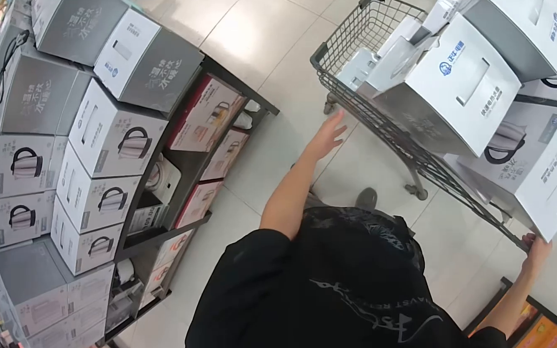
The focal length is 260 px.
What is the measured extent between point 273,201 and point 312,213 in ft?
0.476

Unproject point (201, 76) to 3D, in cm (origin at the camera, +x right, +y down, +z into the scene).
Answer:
(-23.9, -28.4, 70.9)

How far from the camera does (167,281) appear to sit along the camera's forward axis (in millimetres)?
1704

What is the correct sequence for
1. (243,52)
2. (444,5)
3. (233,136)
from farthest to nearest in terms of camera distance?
(243,52) > (233,136) > (444,5)

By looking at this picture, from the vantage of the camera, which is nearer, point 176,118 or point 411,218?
point 176,118

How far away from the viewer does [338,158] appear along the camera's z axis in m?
1.428

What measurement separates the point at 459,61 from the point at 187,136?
0.819m

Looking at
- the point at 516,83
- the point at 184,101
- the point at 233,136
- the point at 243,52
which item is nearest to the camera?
the point at 516,83

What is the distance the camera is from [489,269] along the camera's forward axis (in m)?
1.236

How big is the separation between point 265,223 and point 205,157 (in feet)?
2.518

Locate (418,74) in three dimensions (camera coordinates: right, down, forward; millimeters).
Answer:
(199, -149, 319)

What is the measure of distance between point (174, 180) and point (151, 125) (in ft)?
1.740

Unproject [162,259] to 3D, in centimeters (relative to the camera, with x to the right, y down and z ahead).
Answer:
(-70.3, 48.8, 135.4)

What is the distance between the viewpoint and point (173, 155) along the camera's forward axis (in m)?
1.116

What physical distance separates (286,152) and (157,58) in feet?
2.884

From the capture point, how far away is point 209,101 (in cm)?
84.0

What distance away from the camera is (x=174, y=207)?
116.1cm

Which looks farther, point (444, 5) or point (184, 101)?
point (184, 101)

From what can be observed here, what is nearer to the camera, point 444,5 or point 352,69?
point 444,5

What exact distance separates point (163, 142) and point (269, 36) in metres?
1.144

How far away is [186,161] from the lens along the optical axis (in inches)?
44.20

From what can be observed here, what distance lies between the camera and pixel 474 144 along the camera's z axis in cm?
32.2

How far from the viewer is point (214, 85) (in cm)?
80.0
